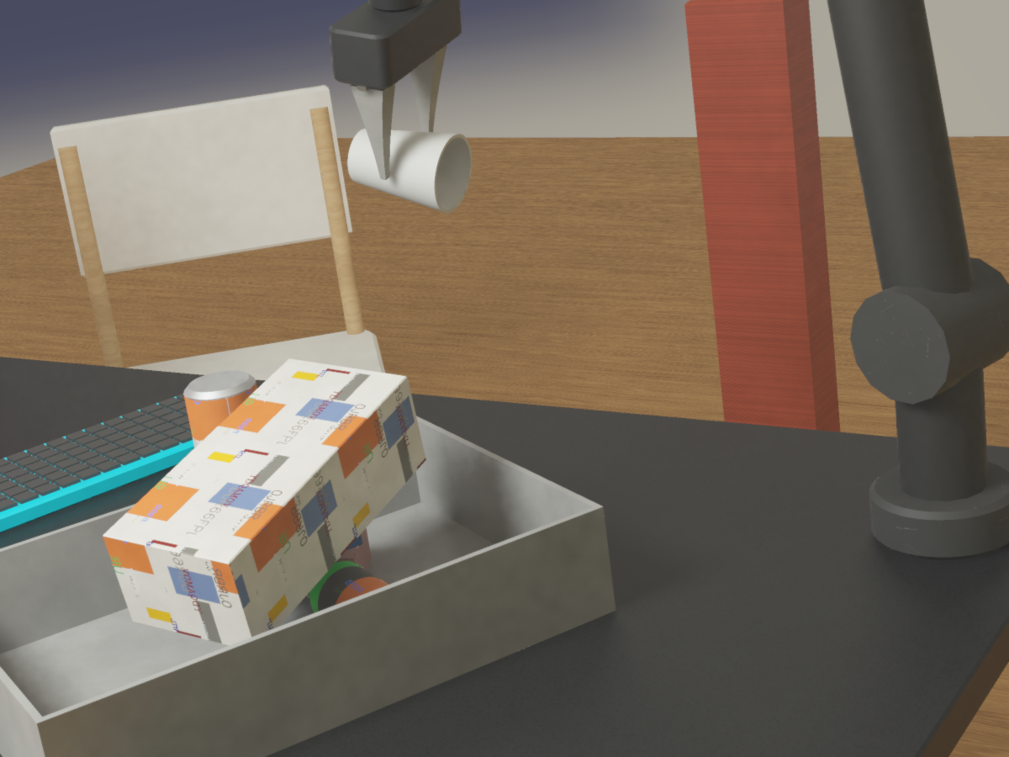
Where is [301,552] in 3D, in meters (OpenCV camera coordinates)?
(-0.125, 0.107, 1.108)

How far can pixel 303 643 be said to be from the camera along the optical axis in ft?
3.483

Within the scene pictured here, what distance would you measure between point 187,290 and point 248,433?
3.887 meters

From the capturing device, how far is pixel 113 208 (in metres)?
2.723

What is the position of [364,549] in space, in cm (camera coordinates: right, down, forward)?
(-10.0, 12.2, 128.3)

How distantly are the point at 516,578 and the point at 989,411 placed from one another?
243.8cm

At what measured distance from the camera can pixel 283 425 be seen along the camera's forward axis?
1.163 metres

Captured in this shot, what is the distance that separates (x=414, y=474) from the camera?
1.381 meters

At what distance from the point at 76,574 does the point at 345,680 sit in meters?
0.268

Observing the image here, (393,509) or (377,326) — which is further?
(377,326)

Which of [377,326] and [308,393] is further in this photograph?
[377,326]

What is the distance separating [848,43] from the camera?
1.124m

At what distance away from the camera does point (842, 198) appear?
4981 millimetres

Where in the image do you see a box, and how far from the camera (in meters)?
[266,502], 1.090 meters

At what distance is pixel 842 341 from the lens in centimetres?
387.1

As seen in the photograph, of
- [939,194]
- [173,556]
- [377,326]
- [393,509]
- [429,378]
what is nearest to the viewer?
[173,556]

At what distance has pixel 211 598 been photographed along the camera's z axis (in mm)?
1072

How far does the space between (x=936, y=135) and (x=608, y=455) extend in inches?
16.50
